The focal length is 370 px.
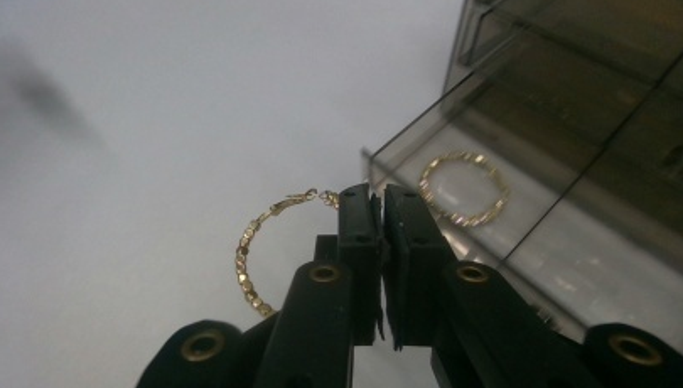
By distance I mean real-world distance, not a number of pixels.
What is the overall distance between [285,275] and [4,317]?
13.5 centimetres

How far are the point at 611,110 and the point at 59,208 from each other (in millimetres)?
277

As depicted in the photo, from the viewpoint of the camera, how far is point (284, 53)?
26.7 cm

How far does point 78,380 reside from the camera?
155 millimetres

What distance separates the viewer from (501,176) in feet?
0.642

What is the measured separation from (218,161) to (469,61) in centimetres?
14.8

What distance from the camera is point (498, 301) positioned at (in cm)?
6.2

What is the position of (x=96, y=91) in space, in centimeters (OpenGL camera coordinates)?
(-17.2, 7.2, -25.6)

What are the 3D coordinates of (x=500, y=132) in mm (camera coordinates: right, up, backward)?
(91, 35, -210)

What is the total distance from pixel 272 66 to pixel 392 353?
0.202 metres

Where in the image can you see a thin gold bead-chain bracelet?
[262,248]

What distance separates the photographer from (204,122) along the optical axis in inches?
9.20

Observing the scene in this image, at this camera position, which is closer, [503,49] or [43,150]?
[503,49]

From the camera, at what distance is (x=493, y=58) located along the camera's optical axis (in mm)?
175

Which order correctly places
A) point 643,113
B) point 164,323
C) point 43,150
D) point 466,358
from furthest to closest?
point 43,150
point 164,323
point 643,113
point 466,358

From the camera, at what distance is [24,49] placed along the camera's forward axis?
0.950 feet

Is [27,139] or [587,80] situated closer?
[587,80]

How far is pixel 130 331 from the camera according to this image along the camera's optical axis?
165mm
